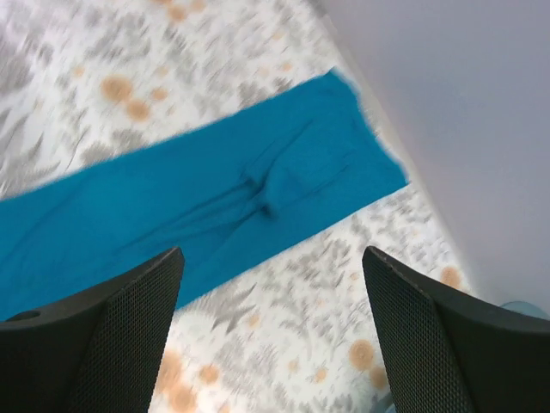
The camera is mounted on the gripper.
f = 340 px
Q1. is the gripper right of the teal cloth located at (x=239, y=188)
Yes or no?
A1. Yes.

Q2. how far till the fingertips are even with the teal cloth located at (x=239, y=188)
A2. About 24.0 cm.

